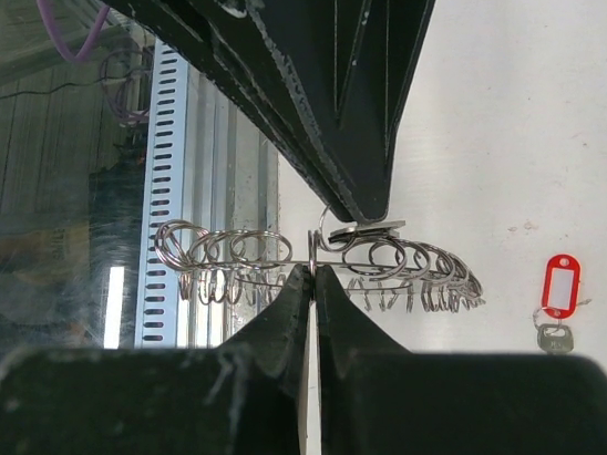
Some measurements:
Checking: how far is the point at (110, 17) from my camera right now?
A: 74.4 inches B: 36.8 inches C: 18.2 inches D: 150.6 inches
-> C
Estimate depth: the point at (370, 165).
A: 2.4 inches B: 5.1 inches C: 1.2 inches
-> B
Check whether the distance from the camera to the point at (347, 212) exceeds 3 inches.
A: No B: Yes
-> B
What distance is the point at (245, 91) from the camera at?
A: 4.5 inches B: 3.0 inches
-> A
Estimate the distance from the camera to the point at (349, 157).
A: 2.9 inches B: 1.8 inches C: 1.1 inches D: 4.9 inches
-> D
